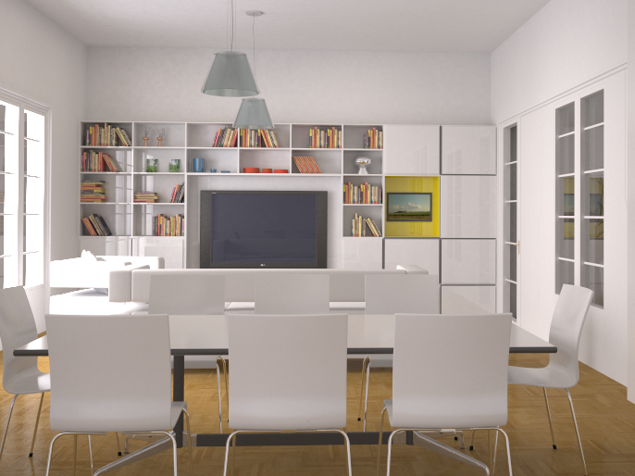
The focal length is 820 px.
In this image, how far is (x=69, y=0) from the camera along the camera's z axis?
851 cm

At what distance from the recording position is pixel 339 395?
132 inches

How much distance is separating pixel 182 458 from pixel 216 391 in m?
1.67

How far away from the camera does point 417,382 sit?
3331mm

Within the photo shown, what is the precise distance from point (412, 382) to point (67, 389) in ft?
4.50

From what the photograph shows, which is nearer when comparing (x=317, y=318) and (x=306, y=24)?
(x=317, y=318)

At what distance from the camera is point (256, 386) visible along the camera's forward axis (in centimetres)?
333

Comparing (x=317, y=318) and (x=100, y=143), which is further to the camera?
(x=100, y=143)

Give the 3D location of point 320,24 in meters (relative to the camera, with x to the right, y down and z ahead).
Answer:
(0.04, -2.46, 9.39)

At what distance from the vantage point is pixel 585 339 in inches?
283

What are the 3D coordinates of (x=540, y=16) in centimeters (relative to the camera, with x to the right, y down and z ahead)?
(237, -236, 854)

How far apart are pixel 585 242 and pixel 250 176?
494 cm

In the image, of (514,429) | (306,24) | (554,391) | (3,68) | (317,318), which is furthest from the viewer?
(306,24)

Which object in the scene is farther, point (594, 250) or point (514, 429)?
point (594, 250)

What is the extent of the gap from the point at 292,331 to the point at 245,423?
16.8 inches

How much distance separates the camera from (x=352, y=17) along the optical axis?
29.6 ft

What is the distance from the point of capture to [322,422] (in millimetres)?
3333

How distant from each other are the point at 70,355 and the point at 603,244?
4788 millimetres

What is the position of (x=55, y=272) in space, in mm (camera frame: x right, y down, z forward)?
(-2561, 334, 8205)

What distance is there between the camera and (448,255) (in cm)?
1062

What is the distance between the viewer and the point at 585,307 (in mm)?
4121

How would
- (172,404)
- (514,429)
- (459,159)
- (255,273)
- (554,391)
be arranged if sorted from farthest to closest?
(459,159) → (255,273) → (554,391) → (514,429) → (172,404)

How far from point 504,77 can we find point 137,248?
513 centimetres
